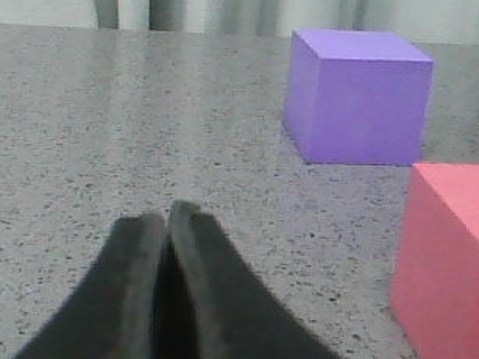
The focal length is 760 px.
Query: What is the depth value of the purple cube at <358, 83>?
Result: 39.9cm
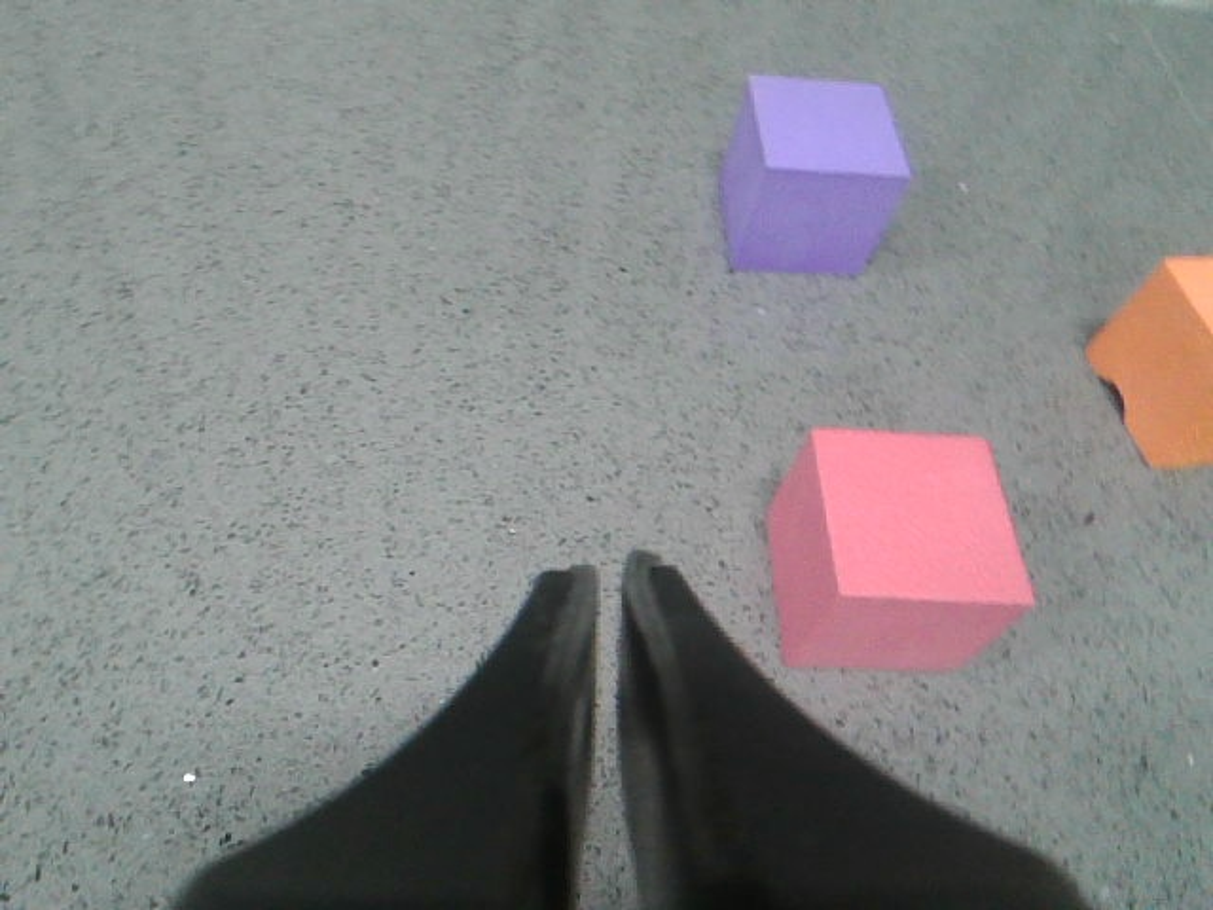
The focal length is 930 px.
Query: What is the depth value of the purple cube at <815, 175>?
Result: 37.7cm
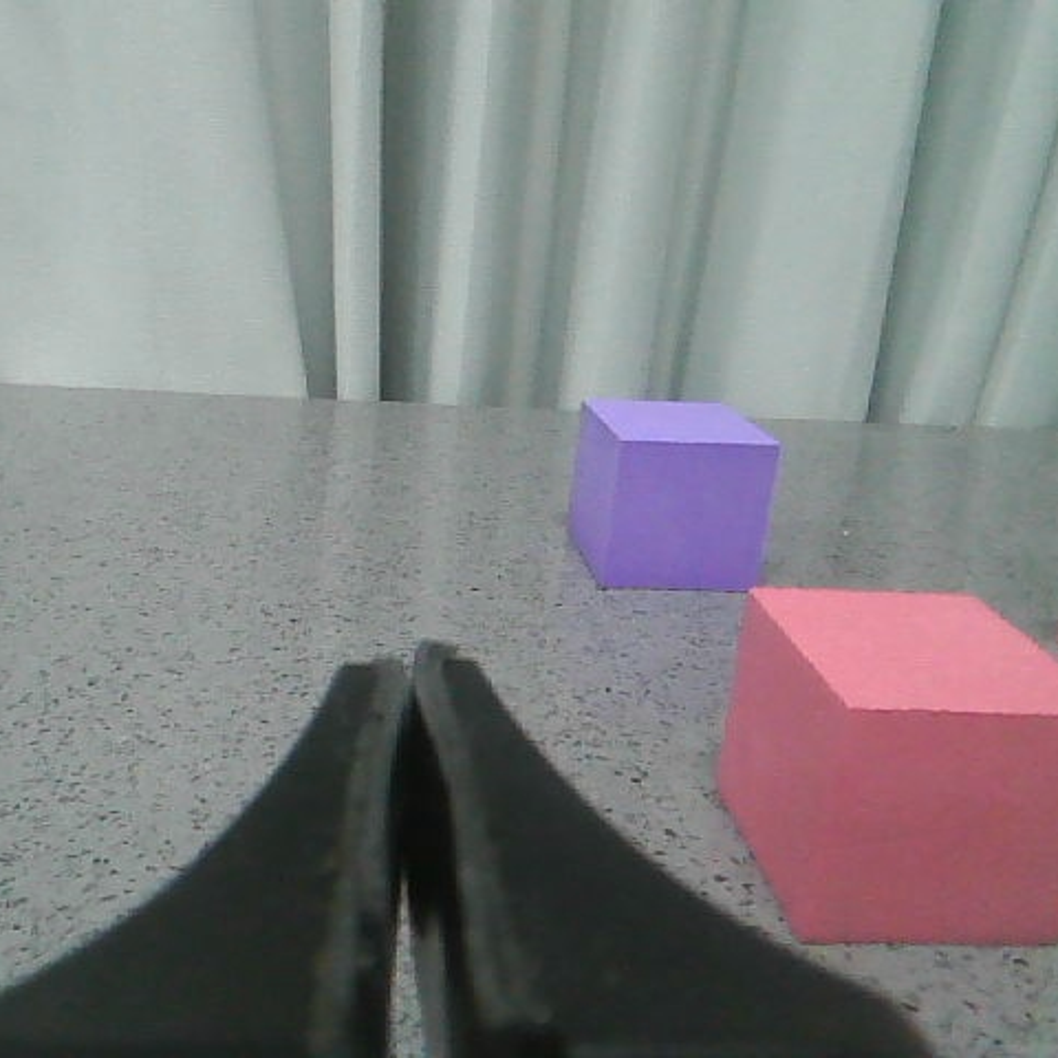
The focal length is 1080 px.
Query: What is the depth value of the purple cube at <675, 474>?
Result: 40.0cm
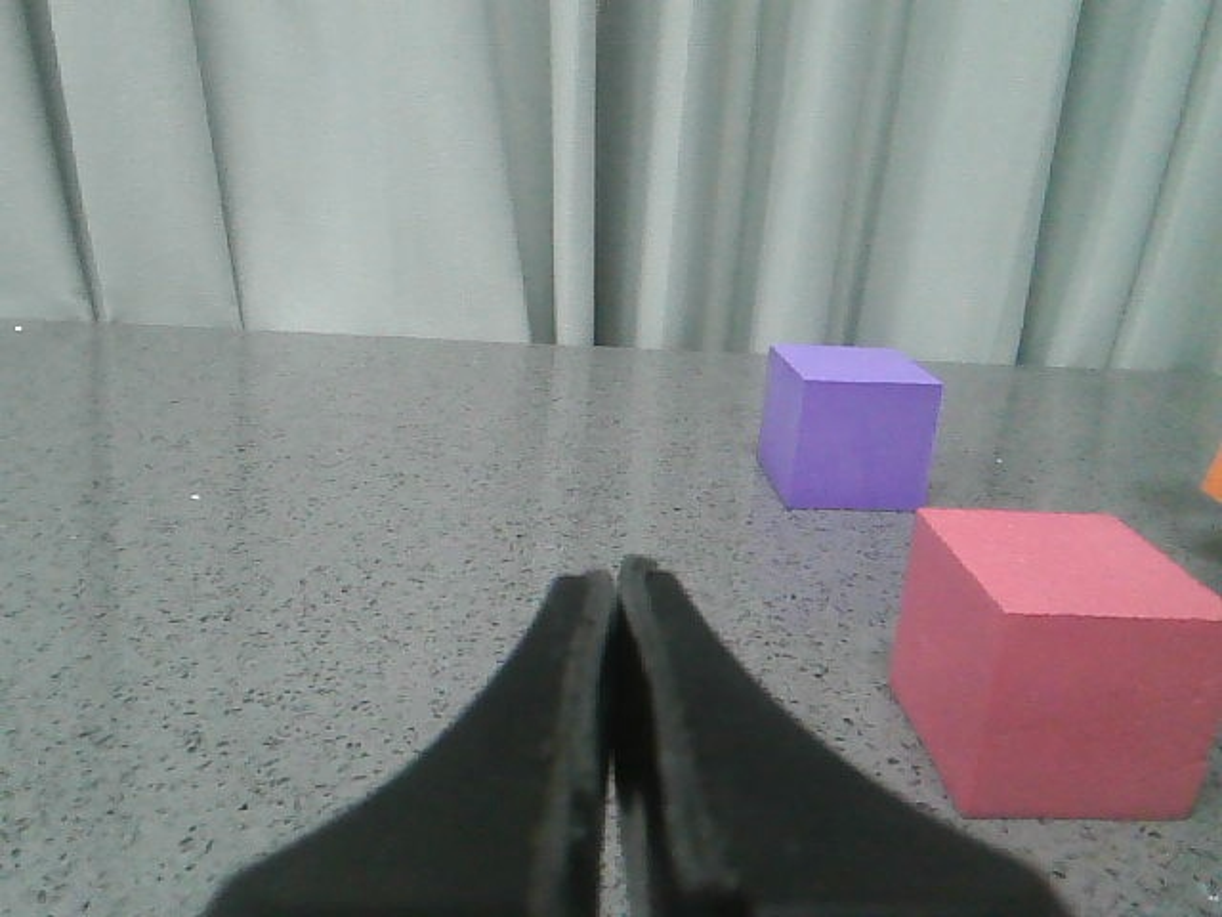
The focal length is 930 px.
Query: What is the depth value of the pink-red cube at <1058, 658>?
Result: 22.3cm
